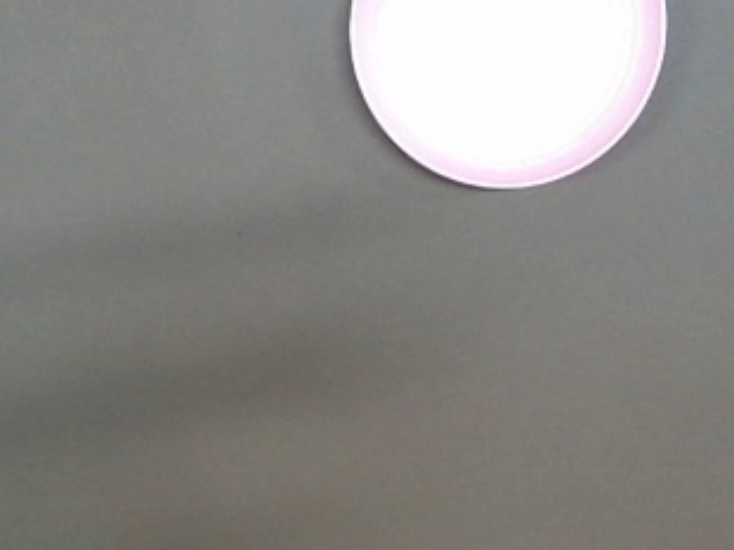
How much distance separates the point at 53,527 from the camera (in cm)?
68.2

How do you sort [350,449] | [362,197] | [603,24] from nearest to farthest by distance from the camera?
[603,24]
[362,197]
[350,449]

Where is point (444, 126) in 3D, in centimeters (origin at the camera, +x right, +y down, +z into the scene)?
(5.1, -9.7, 59.1)

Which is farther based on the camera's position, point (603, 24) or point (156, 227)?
point (156, 227)

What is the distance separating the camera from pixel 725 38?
1.898 ft

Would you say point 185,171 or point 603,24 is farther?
point 185,171

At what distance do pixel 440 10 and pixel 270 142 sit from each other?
141mm

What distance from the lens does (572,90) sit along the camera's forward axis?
1.909 feet

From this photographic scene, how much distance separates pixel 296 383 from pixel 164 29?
0.839 feet

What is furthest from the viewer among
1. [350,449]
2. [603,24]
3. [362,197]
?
[350,449]

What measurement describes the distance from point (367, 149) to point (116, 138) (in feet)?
0.549

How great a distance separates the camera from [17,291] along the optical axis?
0.641 metres

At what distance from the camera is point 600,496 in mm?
657

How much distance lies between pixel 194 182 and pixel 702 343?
365 millimetres

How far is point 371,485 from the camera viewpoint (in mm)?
662

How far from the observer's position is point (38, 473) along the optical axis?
0.672 meters

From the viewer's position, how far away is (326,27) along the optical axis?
0.589 metres

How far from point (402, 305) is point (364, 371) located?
55mm

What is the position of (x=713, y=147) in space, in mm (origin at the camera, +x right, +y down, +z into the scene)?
(230, -85, 595)

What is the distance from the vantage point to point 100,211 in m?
0.625

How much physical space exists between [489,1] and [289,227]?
7.82 inches

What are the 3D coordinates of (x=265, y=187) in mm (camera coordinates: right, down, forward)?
(-68, -59, 616)

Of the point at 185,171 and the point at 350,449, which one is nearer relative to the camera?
the point at 185,171
